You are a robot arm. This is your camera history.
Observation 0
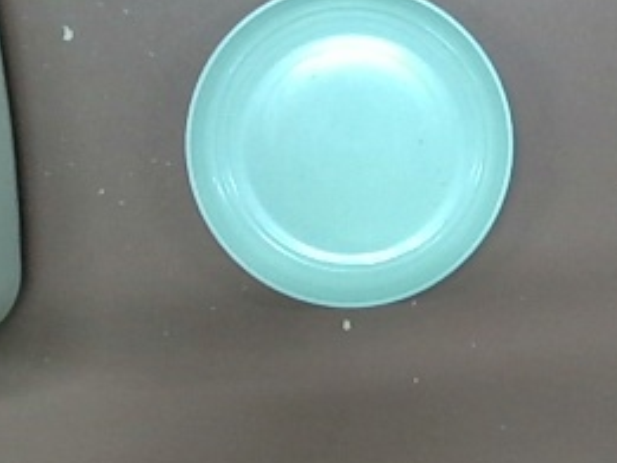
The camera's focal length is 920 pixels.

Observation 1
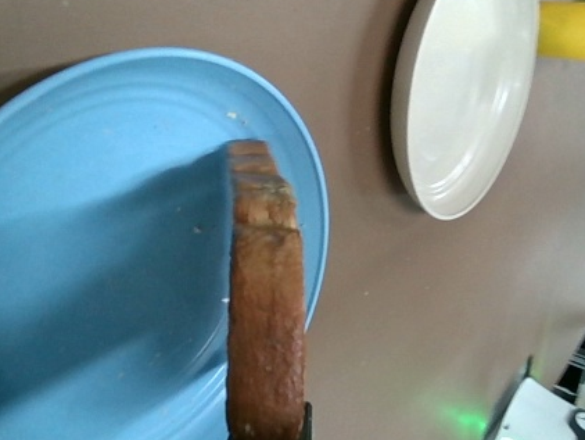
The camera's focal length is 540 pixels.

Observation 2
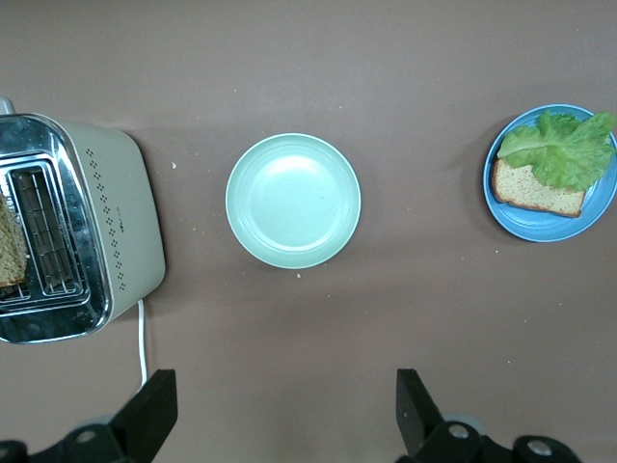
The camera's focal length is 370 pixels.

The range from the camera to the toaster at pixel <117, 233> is 441 millimetres.
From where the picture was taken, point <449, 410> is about 630 millimetres away.
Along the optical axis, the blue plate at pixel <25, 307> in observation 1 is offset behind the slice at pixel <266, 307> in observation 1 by 63 millimetres.
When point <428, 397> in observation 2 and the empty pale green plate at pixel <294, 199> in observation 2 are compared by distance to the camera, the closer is point <428, 397> in observation 2.
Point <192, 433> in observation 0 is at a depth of 616 millimetres.
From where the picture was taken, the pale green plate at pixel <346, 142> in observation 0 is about 569 millimetres away.
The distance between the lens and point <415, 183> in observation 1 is 349 millimetres.
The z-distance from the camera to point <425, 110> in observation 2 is 544 millimetres.
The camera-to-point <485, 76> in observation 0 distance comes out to 541 millimetres.
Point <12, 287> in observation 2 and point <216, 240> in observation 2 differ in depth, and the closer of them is point <12, 287> in observation 2.
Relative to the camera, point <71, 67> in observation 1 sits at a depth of 173 millimetres.
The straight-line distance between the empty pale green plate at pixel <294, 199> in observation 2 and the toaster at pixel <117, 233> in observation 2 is 243 millimetres.
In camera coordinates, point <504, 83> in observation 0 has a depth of 561 millimetres.
